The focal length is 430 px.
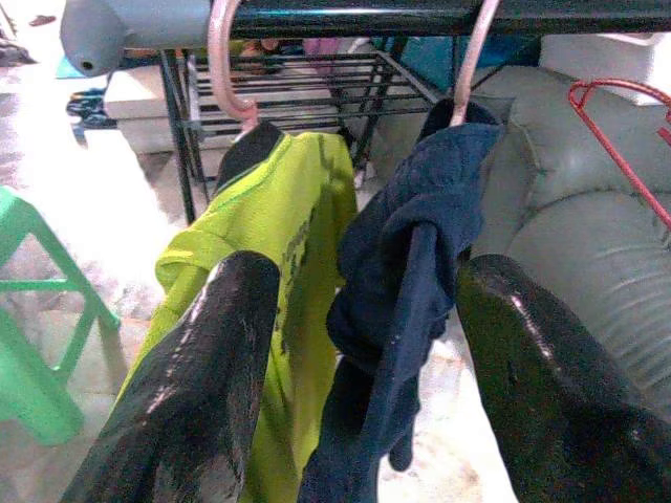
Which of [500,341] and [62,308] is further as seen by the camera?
[62,308]

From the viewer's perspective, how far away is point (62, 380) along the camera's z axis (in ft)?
2.540

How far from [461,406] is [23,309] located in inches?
40.18

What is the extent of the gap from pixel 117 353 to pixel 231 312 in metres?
1.000

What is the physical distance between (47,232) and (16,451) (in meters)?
0.413

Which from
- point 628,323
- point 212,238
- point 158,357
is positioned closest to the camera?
point 158,357

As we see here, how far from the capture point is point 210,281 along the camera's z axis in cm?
8.4

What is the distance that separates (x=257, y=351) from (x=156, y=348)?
1.8 centimetres

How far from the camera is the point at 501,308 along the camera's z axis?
0.077 m

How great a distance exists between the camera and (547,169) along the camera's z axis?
0.782 metres

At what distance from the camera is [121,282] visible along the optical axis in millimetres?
1077

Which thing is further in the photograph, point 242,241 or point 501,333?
point 242,241

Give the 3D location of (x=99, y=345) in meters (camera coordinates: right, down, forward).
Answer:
(-0.536, 0.203, 0.938)

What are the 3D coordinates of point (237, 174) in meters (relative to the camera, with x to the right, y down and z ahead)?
(-0.058, -0.045, 0.241)

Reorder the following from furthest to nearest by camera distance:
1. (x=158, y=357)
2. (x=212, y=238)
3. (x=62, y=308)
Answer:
(x=62, y=308) > (x=212, y=238) > (x=158, y=357)

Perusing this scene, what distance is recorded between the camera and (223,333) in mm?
67

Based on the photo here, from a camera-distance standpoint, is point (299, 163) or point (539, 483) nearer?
point (539, 483)

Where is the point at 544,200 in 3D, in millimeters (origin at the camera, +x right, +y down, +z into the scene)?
(382, -100, 787)

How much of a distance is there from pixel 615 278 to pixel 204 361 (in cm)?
77.4

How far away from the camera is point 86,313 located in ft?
2.877

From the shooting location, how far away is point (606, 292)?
686mm

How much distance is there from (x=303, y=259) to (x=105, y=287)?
3.179 feet

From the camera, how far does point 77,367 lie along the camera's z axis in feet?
2.928
